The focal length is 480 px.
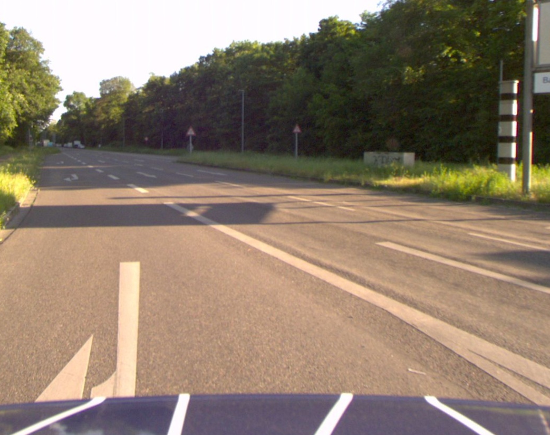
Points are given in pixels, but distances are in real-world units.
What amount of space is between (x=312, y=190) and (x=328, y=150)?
30.8 meters

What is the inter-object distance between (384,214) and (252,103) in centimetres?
5229

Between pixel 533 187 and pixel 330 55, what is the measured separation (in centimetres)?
4432

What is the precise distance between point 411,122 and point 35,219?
32.3 metres

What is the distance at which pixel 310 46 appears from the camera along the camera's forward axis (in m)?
58.9

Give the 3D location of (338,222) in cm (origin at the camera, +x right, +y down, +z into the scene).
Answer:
(120, 6, 1032)

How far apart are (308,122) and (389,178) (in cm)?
3248

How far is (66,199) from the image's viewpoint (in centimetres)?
1368

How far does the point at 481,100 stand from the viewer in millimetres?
34781

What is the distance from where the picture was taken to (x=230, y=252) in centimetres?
745

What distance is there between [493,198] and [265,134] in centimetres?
4983

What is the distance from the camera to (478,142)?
3367 cm

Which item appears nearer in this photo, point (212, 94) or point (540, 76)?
point (540, 76)

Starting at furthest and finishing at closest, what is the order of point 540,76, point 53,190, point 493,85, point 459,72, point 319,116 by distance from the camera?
point 319,116, point 459,72, point 493,85, point 53,190, point 540,76

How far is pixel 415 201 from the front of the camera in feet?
44.5

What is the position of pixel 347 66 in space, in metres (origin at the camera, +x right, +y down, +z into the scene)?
(7.15, -15.50, 49.83)

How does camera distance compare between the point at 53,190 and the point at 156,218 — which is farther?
the point at 53,190

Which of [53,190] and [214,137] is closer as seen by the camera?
[53,190]

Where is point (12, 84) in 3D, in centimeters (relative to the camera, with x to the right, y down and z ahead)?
(-3809, -1902, 6241)

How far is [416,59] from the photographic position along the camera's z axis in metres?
37.8

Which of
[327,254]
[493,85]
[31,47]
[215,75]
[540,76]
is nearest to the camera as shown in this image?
[327,254]

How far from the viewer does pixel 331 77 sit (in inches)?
1888

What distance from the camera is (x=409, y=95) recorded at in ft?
118
